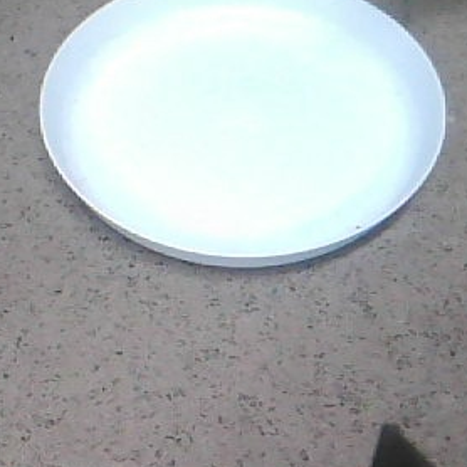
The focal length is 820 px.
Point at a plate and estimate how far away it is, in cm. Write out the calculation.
Position in the image: (244, 118)
Edge pixels: (41, 118), (444, 118)
Span in pixels = 444 - 41 = 403 px
Actual span ≈ 18.1 cm
Distance from the camera = focal length × actual span / span in pixels = 820 × 18.1 / 403 = 36.8 cm
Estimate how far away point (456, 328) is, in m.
0.326
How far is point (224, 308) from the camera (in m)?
0.334
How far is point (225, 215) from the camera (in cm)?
35.7
